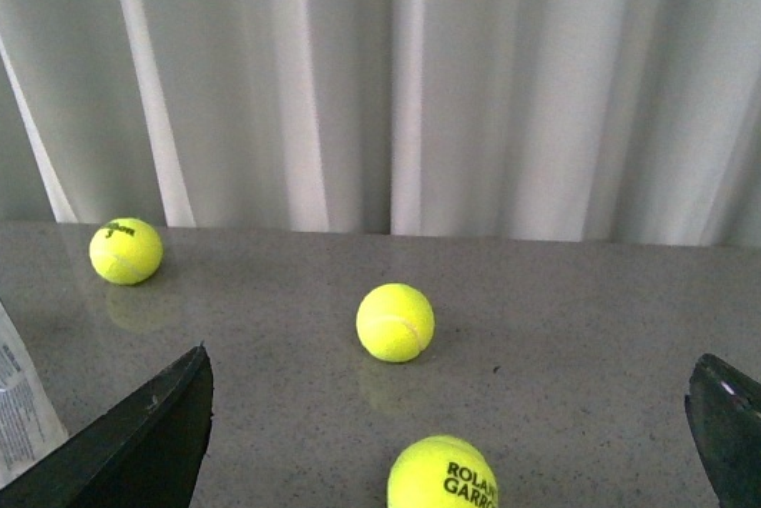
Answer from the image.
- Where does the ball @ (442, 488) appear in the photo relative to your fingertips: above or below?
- below
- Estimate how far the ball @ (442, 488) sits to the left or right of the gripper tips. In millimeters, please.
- right 20 mm
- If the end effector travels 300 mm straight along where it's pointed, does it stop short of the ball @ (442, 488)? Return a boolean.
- false
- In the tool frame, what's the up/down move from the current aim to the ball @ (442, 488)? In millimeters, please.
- down 223 mm
